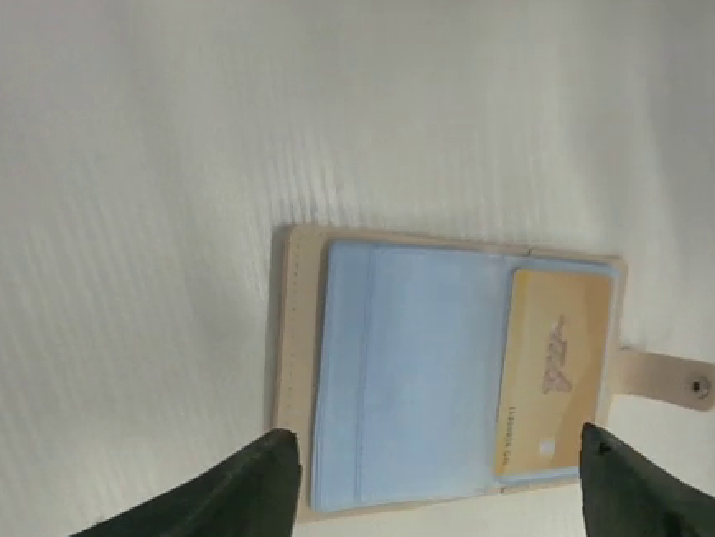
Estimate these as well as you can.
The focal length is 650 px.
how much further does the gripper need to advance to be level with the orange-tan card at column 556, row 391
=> 8.8 cm.
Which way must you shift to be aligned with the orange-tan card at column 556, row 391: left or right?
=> Right.
